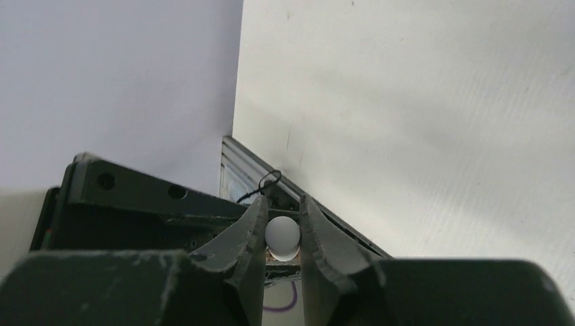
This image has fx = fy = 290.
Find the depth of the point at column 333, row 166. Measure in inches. 16.3 inches.
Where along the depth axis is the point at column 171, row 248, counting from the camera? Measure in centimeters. 16.0 centimeters.
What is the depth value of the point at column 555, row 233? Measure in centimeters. 22.5 centimeters.
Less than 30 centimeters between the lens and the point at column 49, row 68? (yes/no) No.
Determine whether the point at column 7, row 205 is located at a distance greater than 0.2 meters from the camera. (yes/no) No.
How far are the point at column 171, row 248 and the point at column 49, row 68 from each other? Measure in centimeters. 50.4 centimeters.
